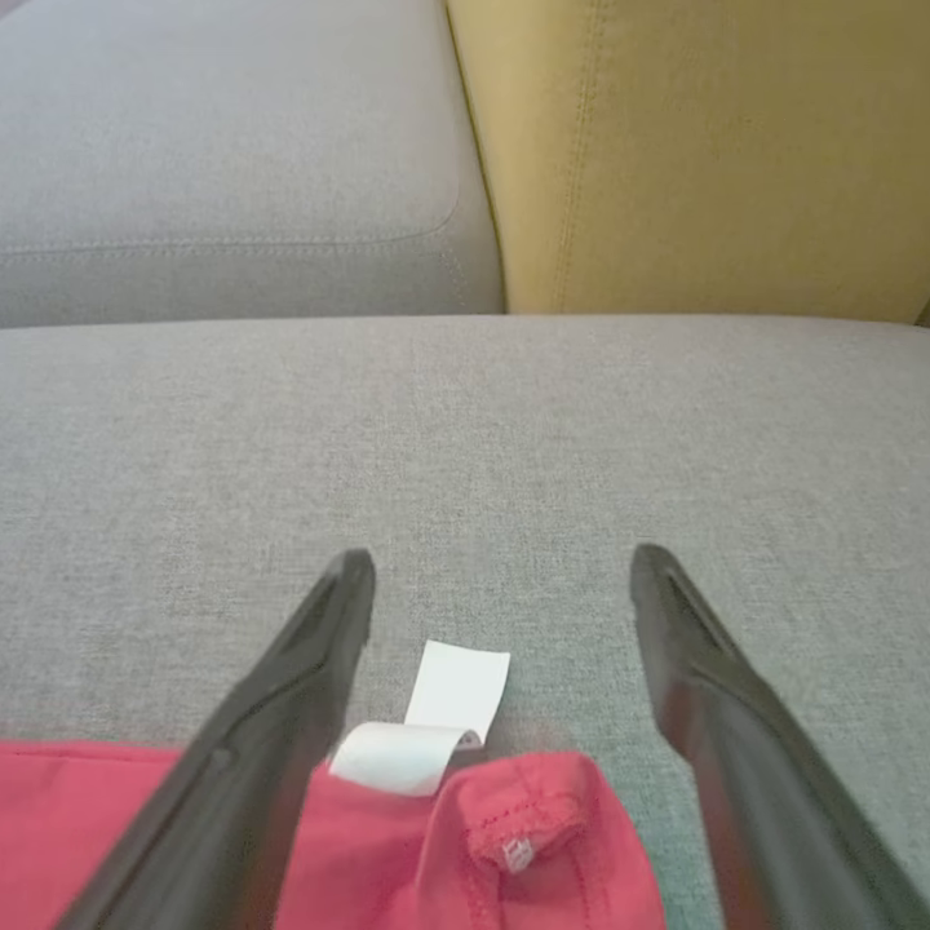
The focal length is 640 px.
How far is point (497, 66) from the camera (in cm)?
46.8
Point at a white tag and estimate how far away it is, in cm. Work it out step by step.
Location: (441, 718)
Edges: (373, 788), (490, 652)
Apparent size = √((490 - 373)² + (788 - 652)²) = 179 px
True size ≈ 4.9 cm
Depth = focal length · true size / apparent size = 640 · 4.9 / 179 = 17.5 cm
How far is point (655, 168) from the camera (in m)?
0.360
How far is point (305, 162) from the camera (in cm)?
45.9
